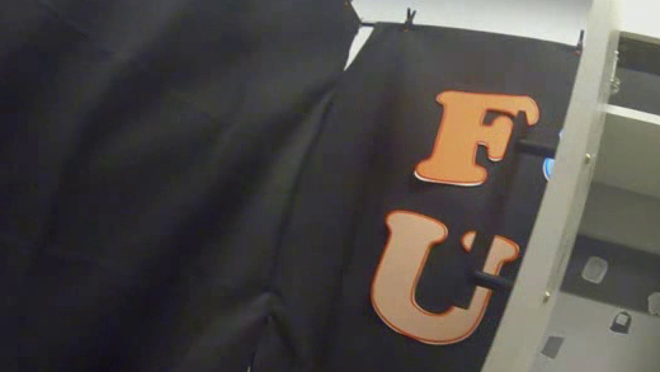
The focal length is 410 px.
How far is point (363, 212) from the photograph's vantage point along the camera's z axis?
1034 millimetres

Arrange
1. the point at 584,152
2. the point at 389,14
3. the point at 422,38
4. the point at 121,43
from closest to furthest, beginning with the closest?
the point at 584,152
the point at 121,43
the point at 422,38
the point at 389,14

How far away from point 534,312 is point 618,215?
603 mm

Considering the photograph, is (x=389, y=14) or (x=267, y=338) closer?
(x=267, y=338)

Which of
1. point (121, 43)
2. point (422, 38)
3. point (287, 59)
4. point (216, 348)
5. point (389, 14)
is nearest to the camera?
point (121, 43)

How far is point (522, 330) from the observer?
170mm

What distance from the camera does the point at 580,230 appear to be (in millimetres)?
629

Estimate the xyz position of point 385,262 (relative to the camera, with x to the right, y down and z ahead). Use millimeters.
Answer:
(130, 209, 961)

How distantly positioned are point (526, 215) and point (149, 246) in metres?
0.789

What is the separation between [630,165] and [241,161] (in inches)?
30.57

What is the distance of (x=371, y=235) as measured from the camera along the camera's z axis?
100.3 cm

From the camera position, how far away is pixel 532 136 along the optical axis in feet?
2.900

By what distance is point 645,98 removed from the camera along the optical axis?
0.568 metres

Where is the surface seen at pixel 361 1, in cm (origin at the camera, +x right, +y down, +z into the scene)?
(8.1, -87.0, 154.0)

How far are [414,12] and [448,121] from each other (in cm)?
66.3

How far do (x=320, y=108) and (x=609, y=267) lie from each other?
0.891 m

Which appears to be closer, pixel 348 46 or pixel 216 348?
pixel 216 348

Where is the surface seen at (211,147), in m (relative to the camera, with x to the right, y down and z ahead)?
(-0.250, -0.090, 0.820)

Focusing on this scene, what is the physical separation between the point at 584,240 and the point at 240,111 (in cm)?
76.7

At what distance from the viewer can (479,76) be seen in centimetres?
103.3

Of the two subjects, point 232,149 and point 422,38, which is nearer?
point 232,149

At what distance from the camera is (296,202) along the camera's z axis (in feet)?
3.514

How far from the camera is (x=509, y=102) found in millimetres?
950
